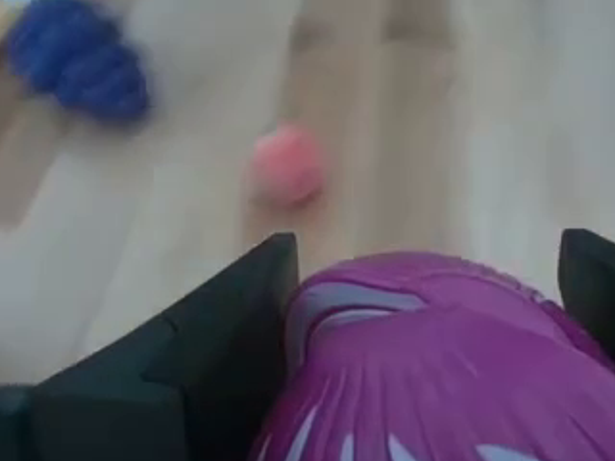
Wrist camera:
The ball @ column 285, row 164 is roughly 26 millimeters across.
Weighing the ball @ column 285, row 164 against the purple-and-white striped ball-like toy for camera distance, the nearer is the purple-and-white striped ball-like toy.
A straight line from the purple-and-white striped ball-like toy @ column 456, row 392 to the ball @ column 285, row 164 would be 173 millimeters long.
